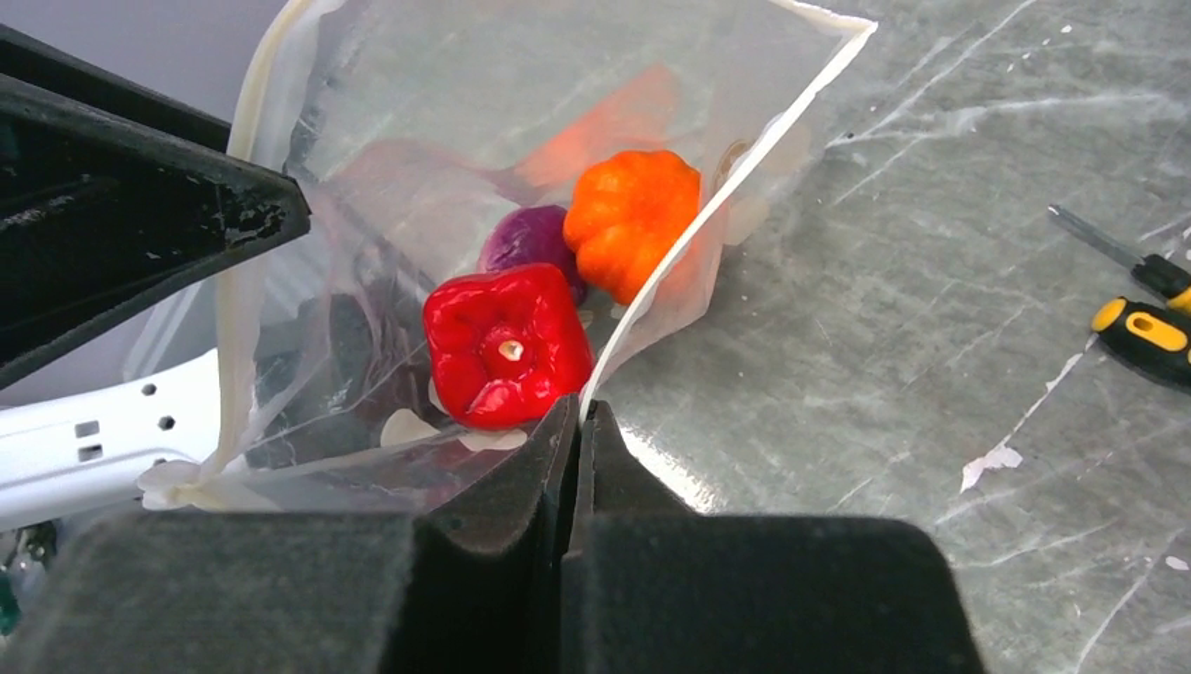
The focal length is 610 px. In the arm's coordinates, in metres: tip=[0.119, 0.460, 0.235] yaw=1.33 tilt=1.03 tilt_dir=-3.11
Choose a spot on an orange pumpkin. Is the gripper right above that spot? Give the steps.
Orange pumpkin: pixel (634, 204)
Spot straight below the gripper: (750, 403)
Offset right in the image ≈ -0.038 m
Offset up in the image ≈ 0.097 m
Image right, in the arm's axes = (cos(yaw), sin(yaw)) = (cos(1.33), sin(1.33)) = (0.238, 0.971)
Image up, in the arm's axes = (-sin(yaw), cos(yaw)) = (-0.971, 0.238)
Move = offset right * image right + offset up * image up = -0.038 * (0.238, 0.971) + 0.097 * (-0.971, 0.238) = (-0.103, -0.014) m
New position = tip + move = (0.119, 0.460) + (-0.103, -0.014) = (0.016, 0.446) m
Length of the move = sqrt((-0.103)^2 + (-0.014)^2) = 0.104 m
Lined up (within 0.02 m)? 0.104 >= 0.02, so no
